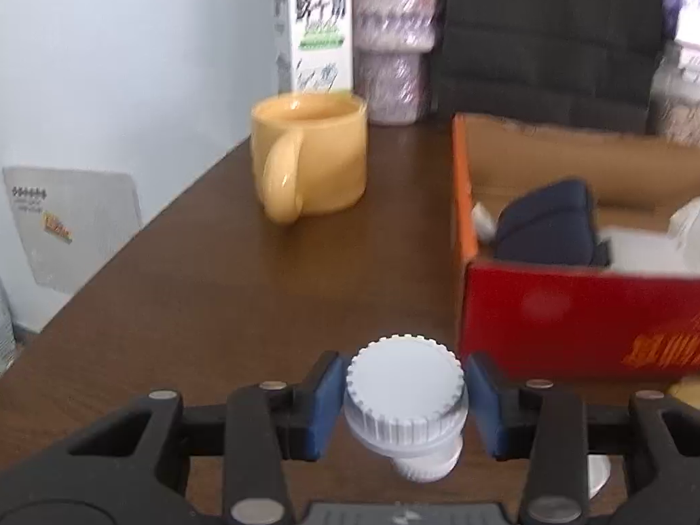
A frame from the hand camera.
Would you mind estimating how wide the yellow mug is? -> 9.2 cm
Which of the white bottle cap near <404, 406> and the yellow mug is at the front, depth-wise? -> The white bottle cap
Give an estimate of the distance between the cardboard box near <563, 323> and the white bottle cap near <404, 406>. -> 12.8 cm
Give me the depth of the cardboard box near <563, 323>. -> 22.8 cm
